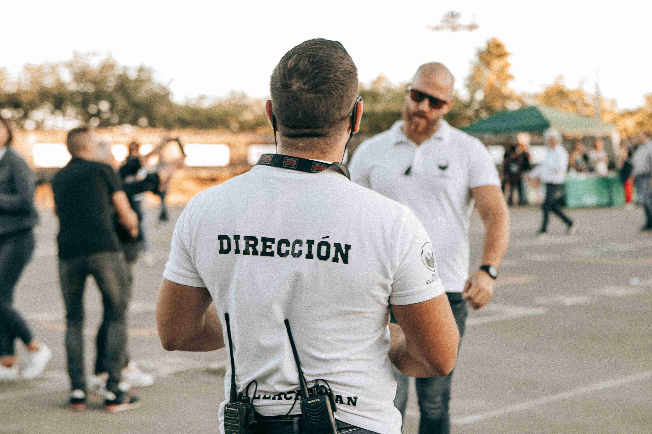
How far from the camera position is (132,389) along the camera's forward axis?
601 cm

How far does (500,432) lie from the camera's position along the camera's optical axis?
192 inches

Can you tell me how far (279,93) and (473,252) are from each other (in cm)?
1248

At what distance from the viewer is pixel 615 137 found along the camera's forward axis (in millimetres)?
30915

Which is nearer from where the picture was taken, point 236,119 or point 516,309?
point 516,309

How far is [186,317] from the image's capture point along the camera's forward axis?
202 centimetres

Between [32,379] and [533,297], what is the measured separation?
223 inches

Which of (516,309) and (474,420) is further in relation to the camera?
(516,309)

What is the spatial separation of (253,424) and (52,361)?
18.0 ft

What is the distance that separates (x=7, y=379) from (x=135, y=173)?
1.80 m

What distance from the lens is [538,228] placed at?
725 inches

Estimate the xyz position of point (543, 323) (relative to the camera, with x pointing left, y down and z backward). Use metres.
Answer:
(-2.12, 1.04, -8.12)

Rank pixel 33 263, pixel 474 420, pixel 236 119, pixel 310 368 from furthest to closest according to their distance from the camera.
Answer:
pixel 236 119 > pixel 33 263 > pixel 474 420 > pixel 310 368

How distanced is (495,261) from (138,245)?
3385mm

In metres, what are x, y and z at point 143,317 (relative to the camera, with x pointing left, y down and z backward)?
(1.86, 1.02, -8.58)

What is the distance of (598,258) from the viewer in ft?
42.6

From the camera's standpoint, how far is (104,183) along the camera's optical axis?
17.9 ft

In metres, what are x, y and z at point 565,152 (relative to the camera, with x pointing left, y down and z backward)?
(-5.15, -1.39, -17.87)

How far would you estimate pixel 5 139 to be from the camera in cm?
626

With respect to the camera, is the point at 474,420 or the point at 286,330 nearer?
the point at 286,330

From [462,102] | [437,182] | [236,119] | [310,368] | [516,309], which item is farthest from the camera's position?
[236,119]

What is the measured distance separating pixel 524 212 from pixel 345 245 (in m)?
22.4

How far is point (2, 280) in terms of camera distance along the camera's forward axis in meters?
6.16
